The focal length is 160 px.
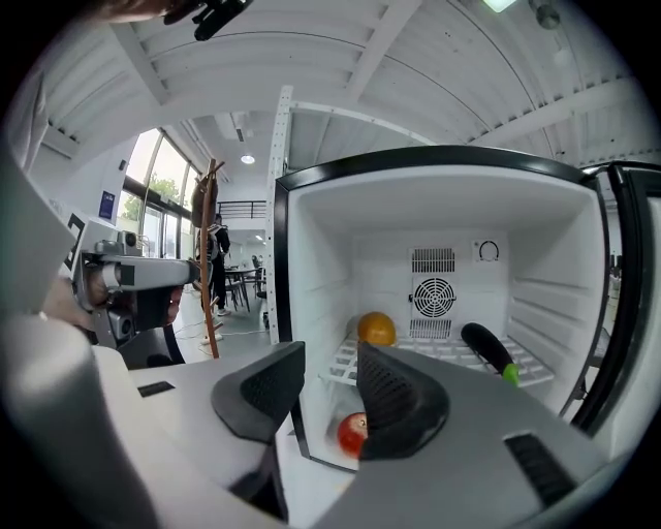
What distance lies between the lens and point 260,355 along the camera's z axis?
0.239 feet

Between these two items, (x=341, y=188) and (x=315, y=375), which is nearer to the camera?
(x=341, y=188)

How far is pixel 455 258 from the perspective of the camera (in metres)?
0.264

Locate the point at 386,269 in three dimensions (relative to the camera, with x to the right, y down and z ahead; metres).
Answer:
(0.119, 0.010, 0.320)

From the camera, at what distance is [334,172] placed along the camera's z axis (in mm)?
137

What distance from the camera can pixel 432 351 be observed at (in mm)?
233

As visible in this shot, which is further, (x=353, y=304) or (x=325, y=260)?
(x=353, y=304)

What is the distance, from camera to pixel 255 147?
12.717 feet

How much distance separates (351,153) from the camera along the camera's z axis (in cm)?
87.9

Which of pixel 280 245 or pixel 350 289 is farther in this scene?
pixel 350 289

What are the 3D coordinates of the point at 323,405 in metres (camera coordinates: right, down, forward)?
(-0.012, 0.233, 0.206)

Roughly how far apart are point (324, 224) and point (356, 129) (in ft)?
2.594

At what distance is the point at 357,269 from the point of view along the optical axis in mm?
343

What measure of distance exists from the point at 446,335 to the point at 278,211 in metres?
0.378

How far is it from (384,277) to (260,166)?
6539 mm

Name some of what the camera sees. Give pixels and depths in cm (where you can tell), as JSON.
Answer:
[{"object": "orange", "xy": [377, 329], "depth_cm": 24.8}, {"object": "wire shelf", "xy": [528, 377]}]

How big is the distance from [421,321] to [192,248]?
6.130 meters

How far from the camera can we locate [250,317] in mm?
2714
